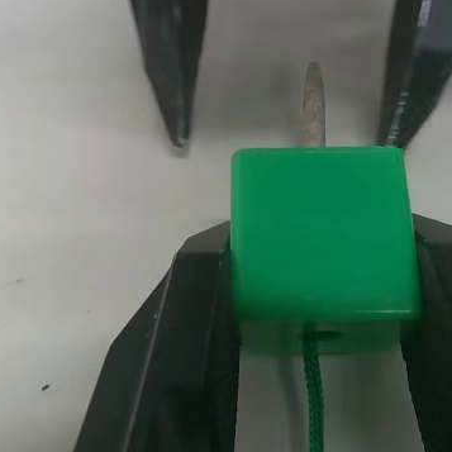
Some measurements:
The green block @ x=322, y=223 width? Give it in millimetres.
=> About 27 millimetres
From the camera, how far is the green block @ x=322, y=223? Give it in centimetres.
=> About 7.6 centimetres
